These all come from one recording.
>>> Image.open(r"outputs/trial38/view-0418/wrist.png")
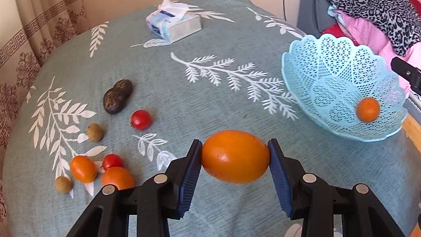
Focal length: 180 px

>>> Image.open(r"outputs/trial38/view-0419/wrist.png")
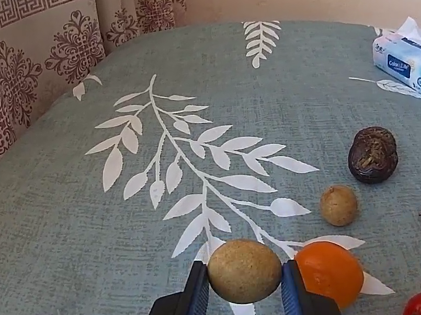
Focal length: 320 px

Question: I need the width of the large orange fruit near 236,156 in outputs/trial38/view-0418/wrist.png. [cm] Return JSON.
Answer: {"estimate_cm": 4.1}

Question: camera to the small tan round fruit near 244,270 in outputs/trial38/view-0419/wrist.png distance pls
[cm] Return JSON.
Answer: {"estimate_cm": 11.3}

